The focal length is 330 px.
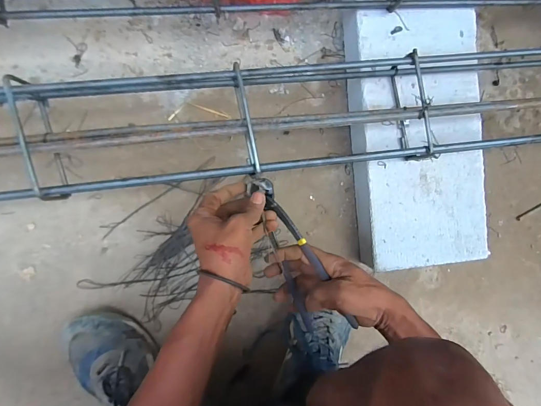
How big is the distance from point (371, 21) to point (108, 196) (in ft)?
1.596

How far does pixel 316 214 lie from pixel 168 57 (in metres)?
0.352

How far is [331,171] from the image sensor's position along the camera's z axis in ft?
1.856

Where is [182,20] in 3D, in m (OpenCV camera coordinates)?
(-0.138, -0.293, 0.556)

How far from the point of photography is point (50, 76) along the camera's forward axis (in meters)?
0.549

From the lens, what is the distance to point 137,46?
556mm

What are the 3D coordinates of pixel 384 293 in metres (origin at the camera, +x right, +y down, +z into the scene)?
(0.132, 0.104, 0.367)

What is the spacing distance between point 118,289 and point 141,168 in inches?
7.62

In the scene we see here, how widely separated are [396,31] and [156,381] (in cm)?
54.3

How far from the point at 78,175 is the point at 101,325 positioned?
0.232 m

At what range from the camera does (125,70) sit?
0.556 meters

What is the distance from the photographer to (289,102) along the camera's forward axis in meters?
0.567

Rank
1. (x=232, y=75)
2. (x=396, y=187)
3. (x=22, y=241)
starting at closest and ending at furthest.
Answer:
(x=232, y=75) < (x=396, y=187) < (x=22, y=241)

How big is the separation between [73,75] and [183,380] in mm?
485

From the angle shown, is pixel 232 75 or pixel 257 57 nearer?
pixel 232 75

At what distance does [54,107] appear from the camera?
0.549 metres

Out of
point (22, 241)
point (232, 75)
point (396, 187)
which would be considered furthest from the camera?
point (22, 241)

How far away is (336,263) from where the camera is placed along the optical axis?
1.284ft

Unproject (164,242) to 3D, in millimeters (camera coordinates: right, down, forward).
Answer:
(-162, 62, 542)

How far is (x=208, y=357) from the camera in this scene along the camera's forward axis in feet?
1.070

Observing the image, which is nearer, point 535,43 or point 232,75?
point 232,75

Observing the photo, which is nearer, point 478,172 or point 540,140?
point 540,140

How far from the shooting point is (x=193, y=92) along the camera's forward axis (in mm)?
560
